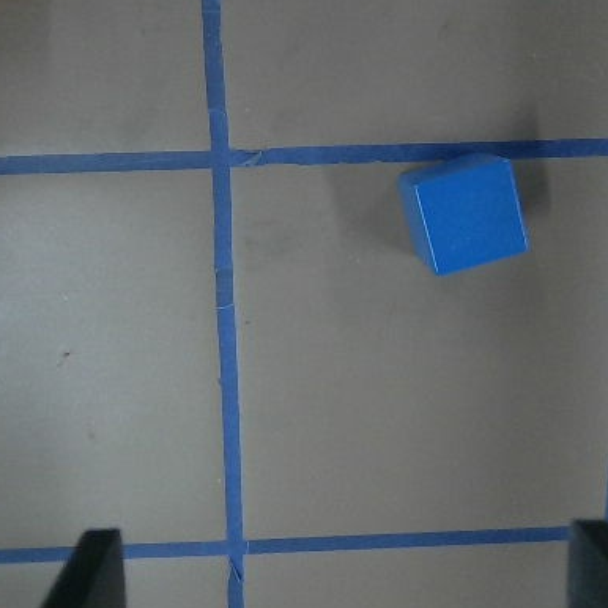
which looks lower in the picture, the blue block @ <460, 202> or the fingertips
The fingertips.
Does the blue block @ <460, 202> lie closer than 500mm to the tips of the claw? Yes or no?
Yes.
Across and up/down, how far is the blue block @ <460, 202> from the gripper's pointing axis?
Right 74mm, up 72mm.
